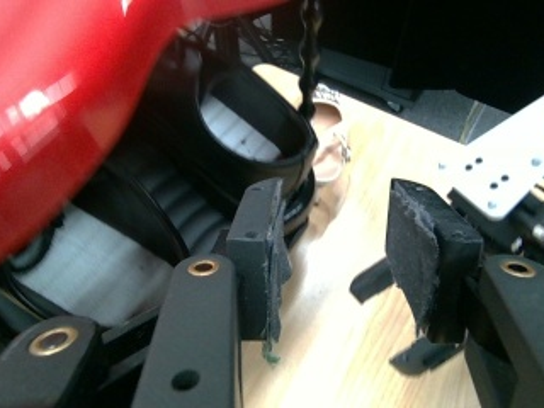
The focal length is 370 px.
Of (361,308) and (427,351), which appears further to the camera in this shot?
(361,308)

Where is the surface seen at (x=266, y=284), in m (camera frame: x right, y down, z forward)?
(-0.001, 0.017, 0.080)

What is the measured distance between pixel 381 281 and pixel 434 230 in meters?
0.206

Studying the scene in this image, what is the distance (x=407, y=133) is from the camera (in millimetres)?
548

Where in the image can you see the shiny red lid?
(26, 111)

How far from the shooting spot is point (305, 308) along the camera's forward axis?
1.297 feet

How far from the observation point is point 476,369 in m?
0.069

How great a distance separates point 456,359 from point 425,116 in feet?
3.944

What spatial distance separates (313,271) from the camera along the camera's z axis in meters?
0.420

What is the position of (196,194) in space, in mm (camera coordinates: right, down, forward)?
(-67, -8, 335)

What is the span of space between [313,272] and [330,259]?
2.7 cm

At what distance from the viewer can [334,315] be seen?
0.390 m

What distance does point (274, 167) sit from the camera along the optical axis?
0.303m

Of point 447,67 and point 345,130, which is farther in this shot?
point 447,67

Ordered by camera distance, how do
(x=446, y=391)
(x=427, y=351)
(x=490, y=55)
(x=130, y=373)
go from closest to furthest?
1. (x=130, y=373)
2. (x=427, y=351)
3. (x=446, y=391)
4. (x=490, y=55)

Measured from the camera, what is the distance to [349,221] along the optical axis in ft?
1.503

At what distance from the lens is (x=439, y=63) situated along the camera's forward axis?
1018 mm

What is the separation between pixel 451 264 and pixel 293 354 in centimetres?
32.6
